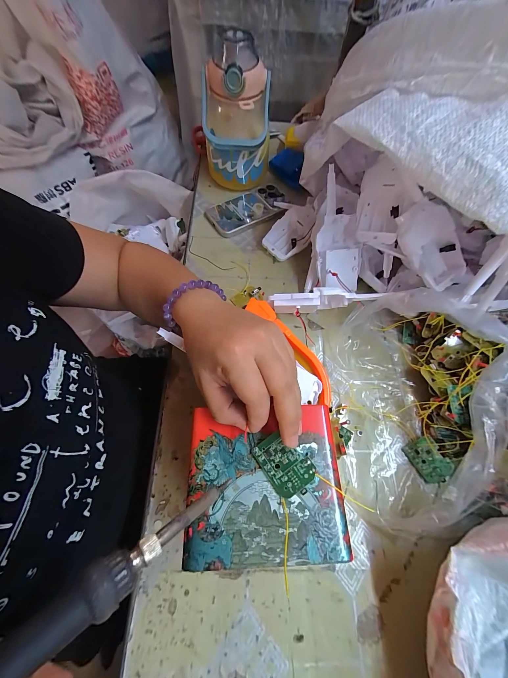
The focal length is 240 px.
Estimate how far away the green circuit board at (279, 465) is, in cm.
18.4
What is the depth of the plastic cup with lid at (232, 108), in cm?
39.8
